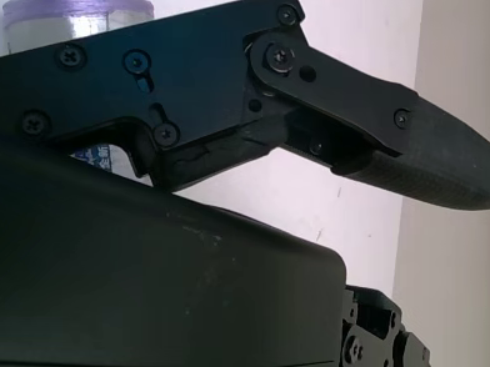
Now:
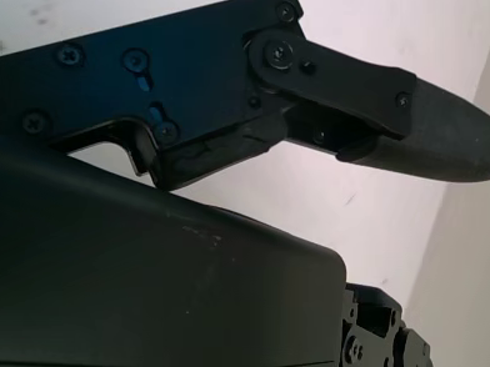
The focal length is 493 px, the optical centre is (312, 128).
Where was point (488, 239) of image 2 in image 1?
[450, 257]
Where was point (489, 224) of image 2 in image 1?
[448, 242]
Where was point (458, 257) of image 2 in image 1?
[425, 281]
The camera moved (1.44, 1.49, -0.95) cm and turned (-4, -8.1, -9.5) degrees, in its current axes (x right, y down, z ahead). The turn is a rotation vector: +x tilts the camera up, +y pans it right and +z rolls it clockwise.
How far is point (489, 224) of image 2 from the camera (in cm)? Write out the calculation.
Same point in image 1: (448, 242)
Lens distortion: small
Without the rotation = (448, 242) rotated by (4, 8.1, 9.5) degrees = (504, 238)
Disparity in x = 504 - 489 = 15 px
Pixels from centre = 504 - 312 = 192 px
Depth = (focal length * move right - pixels from centre * move ahead) / disparity = (493 * 1.44 - 192 * (-0.95)) / 15 = (709.92 - (-182.4)) / 15 = 892.32 / 15 = 59.5 cm
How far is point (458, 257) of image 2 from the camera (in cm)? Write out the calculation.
Same point in image 1: (425, 281)
Lens distortion: small
Without the rotation = (425, 281) rotated by (4, 8.1, 9.5) degrees = (473, 272)
Disparity in x = 473 - 458 = 15 px
Pixels from centre = 473 - 312 = 161 px
Depth = (focal length * move right - pixels from centre * move ahead) / disparity = (493 * 1.44 - 161 * (-0.95)) / 15 = (709.92 - (-152.95)) / 15 = 862.87 / 15 = 57.5 cm
